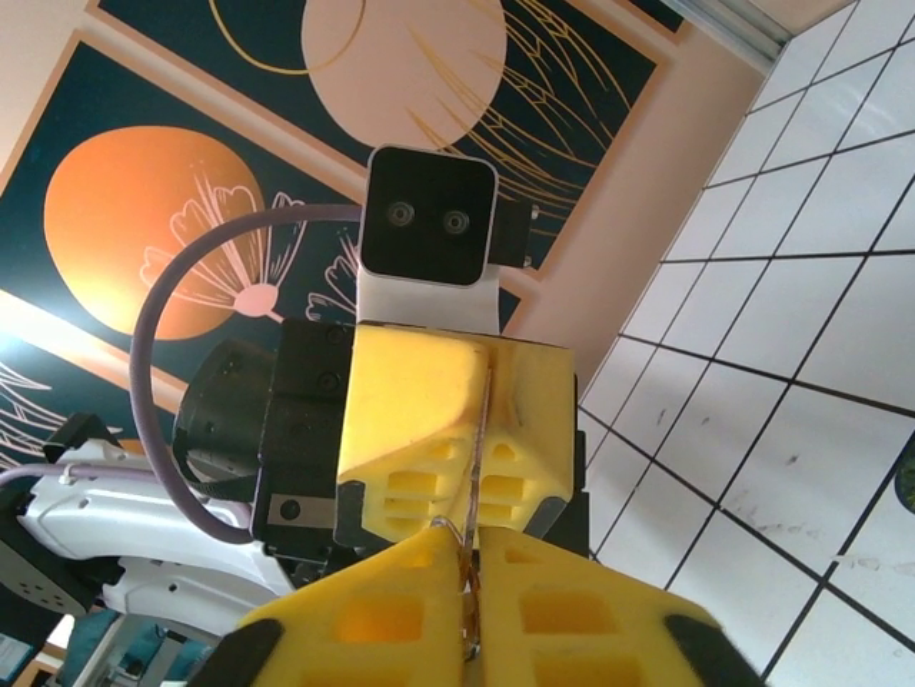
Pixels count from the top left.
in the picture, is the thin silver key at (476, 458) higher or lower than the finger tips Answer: higher
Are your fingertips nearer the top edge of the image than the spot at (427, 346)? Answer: no
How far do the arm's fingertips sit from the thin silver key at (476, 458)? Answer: ~2 cm
